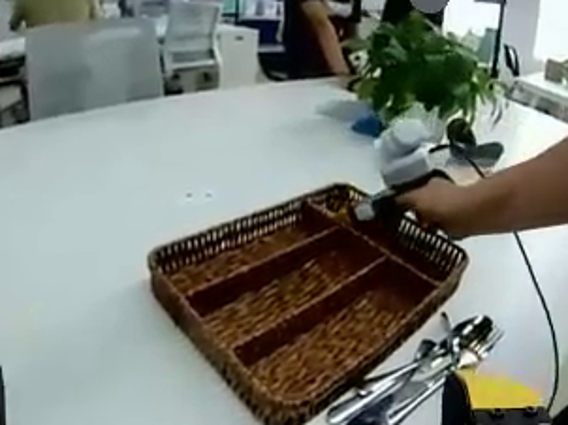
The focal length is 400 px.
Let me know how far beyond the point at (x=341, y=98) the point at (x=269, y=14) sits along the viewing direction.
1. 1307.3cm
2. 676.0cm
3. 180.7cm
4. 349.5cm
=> 4
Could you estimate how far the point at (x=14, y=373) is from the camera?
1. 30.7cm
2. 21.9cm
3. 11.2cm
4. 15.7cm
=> 1
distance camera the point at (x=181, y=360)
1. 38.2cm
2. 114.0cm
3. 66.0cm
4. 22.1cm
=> 1
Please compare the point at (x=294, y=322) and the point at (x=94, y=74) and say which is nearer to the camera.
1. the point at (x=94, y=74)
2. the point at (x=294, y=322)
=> 2
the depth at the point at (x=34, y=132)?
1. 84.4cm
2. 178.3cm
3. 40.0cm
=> 1
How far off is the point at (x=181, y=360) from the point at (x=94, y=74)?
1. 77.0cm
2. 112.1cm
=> 2
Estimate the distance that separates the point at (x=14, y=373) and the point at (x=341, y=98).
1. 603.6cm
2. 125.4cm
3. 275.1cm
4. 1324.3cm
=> 2
